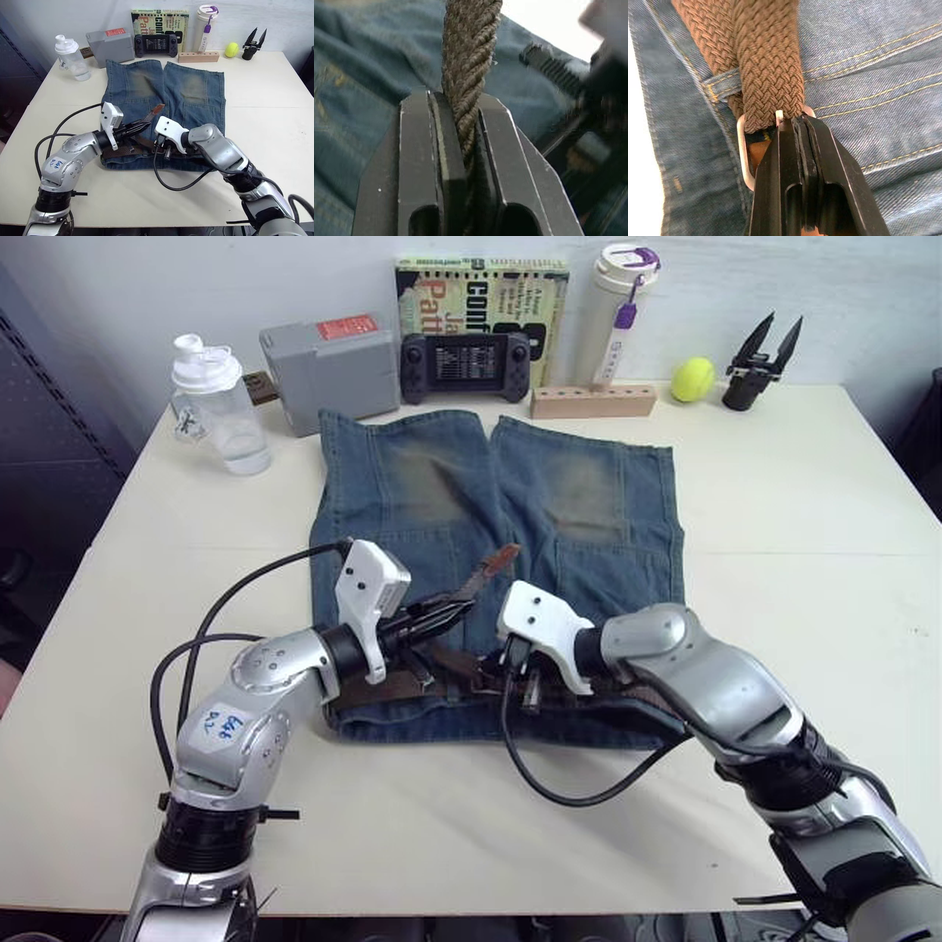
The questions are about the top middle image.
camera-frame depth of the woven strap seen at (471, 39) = 0.079 m
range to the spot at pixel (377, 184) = 0.060 m
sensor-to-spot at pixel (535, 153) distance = 0.069 m
